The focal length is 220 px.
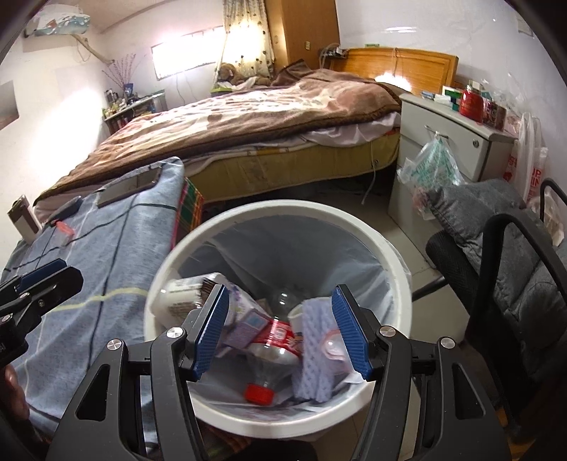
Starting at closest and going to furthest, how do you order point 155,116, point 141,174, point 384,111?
point 141,174 < point 384,111 < point 155,116

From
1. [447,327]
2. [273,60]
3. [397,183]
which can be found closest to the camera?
[447,327]

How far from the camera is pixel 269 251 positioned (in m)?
0.286

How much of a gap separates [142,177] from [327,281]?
40.2 centimetres

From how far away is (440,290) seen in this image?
650 mm

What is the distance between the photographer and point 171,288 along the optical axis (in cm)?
18.5

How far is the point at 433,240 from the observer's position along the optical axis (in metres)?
0.337

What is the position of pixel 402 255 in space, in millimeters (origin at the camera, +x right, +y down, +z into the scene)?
(507, 77, 786)

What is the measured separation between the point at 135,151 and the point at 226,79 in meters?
1.907

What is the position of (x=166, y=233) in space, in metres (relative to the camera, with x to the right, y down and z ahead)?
(-0.154, -0.004, 0.277)

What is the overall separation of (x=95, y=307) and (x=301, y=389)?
24.0cm

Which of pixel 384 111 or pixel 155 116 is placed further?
pixel 155 116

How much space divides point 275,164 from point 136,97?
2574 millimetres

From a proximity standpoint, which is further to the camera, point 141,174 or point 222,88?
point 222,88

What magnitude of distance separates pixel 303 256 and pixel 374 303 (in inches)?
4.39

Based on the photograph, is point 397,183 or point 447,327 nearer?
point 447,327

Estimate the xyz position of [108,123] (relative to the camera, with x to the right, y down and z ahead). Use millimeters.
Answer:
(-1997, -1336, 1761)

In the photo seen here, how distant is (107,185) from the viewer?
0.392 meters

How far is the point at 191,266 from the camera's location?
0.773ft

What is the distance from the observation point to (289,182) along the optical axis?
78.1 cm

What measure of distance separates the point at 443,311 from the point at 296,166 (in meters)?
0.761

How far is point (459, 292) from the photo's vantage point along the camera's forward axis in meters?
0.269

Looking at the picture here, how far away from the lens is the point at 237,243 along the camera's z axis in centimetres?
26.9
